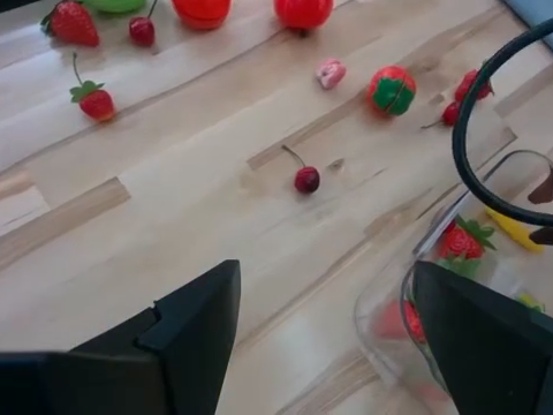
The depth of the container at column 386, row 331 is thirty centimetres.
Depth-wise, the surface at column 477, row 45 exceeds the surface at column 232, row 166 by ten centimetres.
Measured from the camera, the surface at column 432, row 314 is nine centimetres away.
Of the two, the surface at column 191, row 369 and the surface at column 303, row 89, the farther is the surface at column 303, row 89.
